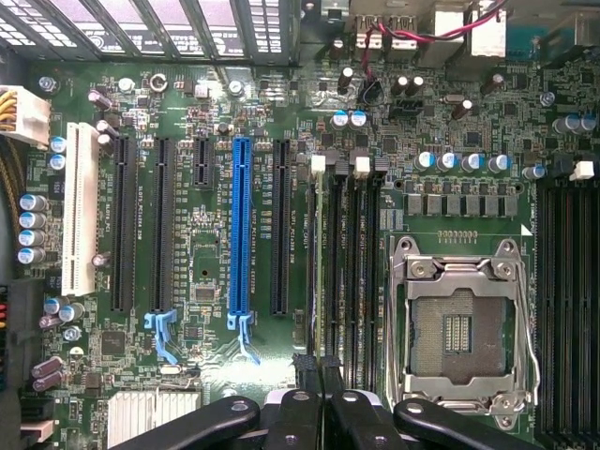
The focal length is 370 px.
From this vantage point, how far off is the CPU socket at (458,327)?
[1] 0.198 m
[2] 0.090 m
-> [1] 0.198 m
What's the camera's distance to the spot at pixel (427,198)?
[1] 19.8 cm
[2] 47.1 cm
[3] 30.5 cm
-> [1] 19.8 cm
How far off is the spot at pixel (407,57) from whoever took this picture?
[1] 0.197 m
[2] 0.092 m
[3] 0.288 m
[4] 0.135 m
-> [1] 0.197 m
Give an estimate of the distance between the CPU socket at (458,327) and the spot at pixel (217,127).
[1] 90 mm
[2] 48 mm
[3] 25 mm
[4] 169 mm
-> [4] 169 mm
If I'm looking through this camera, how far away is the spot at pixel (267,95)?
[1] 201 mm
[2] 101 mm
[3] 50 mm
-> [1] 201 mm
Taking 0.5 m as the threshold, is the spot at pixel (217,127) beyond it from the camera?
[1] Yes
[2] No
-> [2] No
